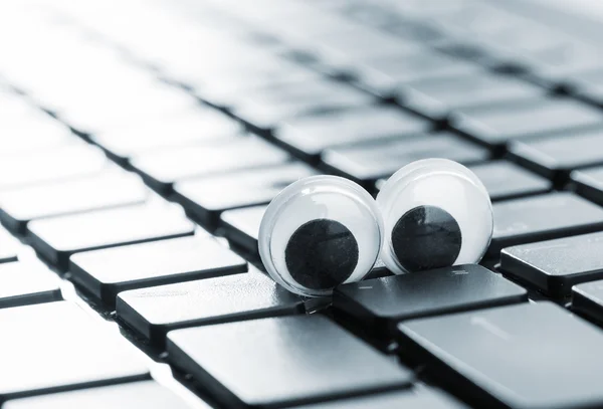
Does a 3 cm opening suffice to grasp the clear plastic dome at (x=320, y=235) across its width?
Yes
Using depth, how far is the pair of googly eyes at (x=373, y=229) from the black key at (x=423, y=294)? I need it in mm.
The distance is about 8 mm.
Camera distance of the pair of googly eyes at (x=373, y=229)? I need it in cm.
Depth: 19.3 cm.
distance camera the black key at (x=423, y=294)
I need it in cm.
19.2 cm, roughly.
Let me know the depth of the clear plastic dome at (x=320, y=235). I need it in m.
It's about 0.192 m away.
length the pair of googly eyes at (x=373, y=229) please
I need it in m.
I'd put the pair of googly eyes at (x=373, y=229) at 0.024 m.
